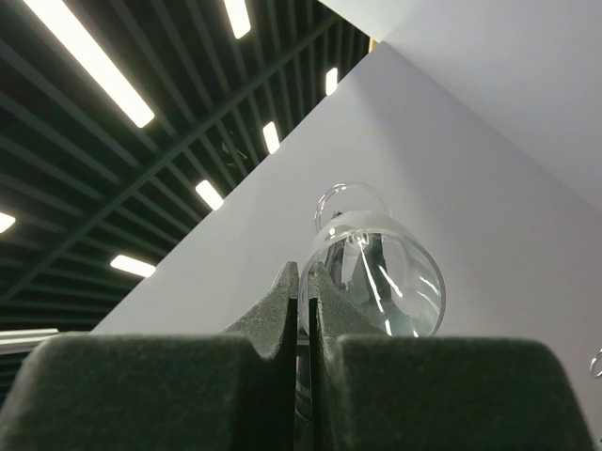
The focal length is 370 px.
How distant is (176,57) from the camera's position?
2.01 metres

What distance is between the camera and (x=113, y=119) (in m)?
2.03

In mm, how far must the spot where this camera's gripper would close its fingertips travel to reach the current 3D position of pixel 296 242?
693

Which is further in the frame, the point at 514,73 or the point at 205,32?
the point at 205,32

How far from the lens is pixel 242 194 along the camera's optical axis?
0.90m

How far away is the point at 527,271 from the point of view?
76.6cm

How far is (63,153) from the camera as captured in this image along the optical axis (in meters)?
1.93

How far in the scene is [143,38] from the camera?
1775mm

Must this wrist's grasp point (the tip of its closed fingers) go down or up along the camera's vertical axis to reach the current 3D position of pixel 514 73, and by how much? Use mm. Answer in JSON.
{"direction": "up", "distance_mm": 314}

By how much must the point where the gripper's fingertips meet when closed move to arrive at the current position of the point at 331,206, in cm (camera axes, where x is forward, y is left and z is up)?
(69.6, -5.7, 7.1)

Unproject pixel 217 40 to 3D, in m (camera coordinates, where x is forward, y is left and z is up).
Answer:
(2.102, 0.513, 1.089)

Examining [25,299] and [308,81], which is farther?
[308,81]

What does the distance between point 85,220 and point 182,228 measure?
40.39 inches

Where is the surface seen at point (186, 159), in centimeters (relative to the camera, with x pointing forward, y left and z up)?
(268.3, 87.7, 51.9)

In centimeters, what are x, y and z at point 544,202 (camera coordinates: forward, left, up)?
(79.4, -51.5, 6.1)

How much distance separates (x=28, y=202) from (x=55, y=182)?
0.536 feet

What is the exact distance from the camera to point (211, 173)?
9.993 ft

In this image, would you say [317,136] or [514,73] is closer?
[514,73]

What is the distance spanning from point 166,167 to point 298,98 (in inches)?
51.24

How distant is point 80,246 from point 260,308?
2.80 metres

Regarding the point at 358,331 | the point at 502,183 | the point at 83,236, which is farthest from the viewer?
the point at 83,236

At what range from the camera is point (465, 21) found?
68.8 centimetres

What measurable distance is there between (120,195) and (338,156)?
1.96m

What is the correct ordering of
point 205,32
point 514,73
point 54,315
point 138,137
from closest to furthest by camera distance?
point 514,73 → point 205,32 → point 138,137 → point 54,315

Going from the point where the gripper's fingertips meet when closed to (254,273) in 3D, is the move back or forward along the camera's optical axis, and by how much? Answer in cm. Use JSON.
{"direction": "forward", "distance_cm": 69.1}

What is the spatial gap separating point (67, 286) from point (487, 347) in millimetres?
3136

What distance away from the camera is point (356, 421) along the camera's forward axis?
32 mm
